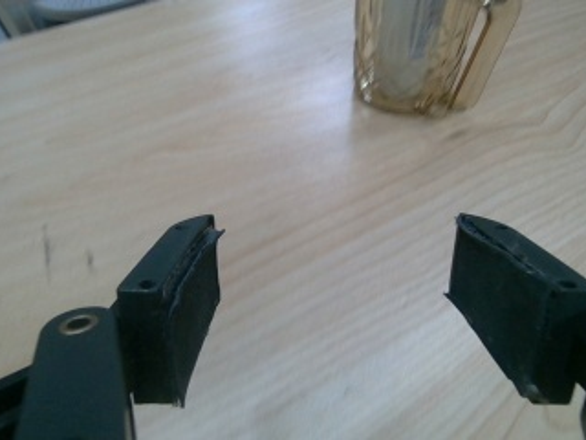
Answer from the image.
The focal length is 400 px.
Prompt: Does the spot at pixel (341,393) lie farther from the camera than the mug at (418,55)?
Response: no

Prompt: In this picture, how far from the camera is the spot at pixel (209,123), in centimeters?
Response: about 27.8 centimeters

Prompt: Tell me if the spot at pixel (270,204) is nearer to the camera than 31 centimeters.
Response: yes

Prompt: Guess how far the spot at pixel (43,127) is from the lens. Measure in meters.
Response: about 0.286 meters

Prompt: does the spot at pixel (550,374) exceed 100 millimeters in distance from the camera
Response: no

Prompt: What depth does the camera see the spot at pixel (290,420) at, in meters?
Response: about 0.156 meters

